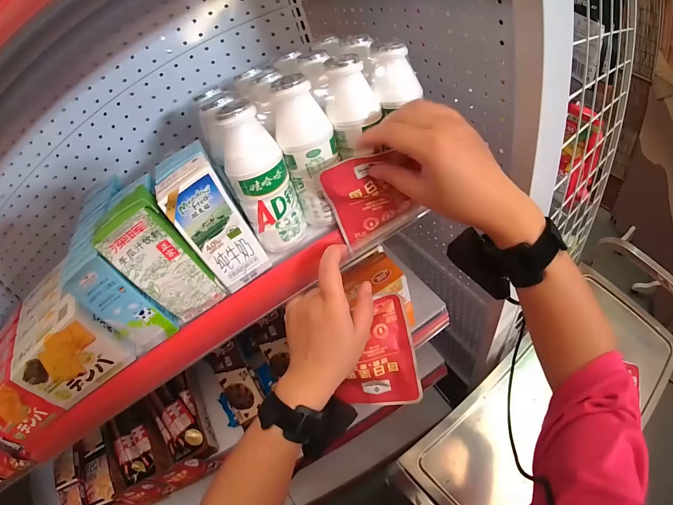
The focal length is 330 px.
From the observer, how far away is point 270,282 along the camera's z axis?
0.313m

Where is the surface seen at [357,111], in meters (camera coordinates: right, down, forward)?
(0.017, -0.119, 0.261)

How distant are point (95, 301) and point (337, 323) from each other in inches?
8.59

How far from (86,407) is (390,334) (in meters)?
0.364

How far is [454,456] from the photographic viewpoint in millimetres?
1383

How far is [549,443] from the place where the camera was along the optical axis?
211 mm

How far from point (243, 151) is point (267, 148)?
0.020m

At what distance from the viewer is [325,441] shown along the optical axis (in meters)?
0.302

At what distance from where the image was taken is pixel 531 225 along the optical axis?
217 mm

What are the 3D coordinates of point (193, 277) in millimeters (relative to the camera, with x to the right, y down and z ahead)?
(-125, 20, 269)

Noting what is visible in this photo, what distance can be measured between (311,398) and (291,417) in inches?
1.02

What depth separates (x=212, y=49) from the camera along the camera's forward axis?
39.5cm

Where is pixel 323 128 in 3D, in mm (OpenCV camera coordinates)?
(-12, -105, 268)

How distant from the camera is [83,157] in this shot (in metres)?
0.378

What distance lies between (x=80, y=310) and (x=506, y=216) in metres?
0.365

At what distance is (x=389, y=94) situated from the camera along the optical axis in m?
0.274

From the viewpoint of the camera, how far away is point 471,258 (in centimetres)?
27.0
